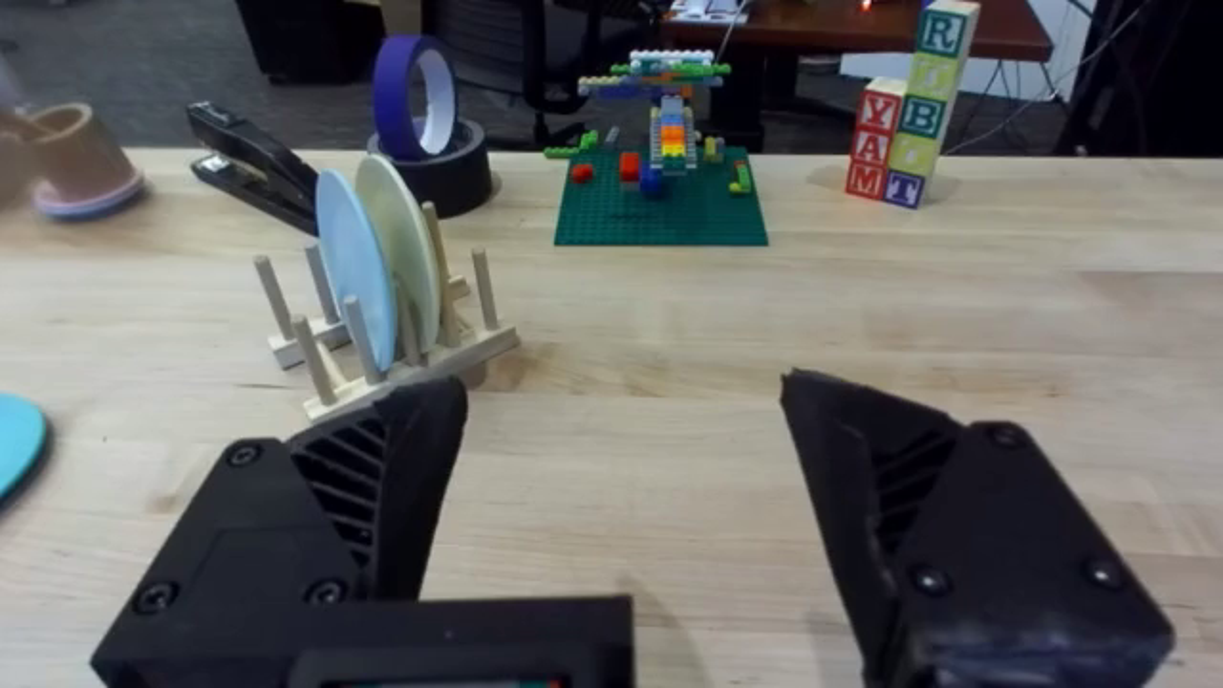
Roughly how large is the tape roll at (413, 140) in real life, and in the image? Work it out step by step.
Real span: about 8.6 cm
Opposite edges: (414, 37), (414, 159)
Span in the image = 159 - 37 = 122 px
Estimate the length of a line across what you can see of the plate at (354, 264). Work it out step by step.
Real span: about 10.8 cm
Opposite edges: (327, 171), (384, 369)
Span in the image = sqrt((384 - 327)^2 + (369 - 171)^2) = 206 px
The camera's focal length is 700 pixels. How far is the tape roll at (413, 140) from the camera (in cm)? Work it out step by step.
Distance = focal length * real span / span in the image = 700 * 8.6 / 122 = 49.3 cm
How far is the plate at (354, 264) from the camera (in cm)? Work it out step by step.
Distance = focal length * real span / span in the image = 700 * 10.8 / 206 = 36.7 cm
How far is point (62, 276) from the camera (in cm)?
50.8
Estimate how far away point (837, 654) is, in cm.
28.6
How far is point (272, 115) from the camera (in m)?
2.87
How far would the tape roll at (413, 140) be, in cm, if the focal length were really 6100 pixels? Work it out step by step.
Distance = focal length * real span / span in the image = 6100 * 8.6 / 122 = 430.0 cm
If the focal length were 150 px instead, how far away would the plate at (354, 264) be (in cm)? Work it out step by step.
Distance = focal length * real span / span in the image = 150 * 10.8 / 206 = 7.9 cm
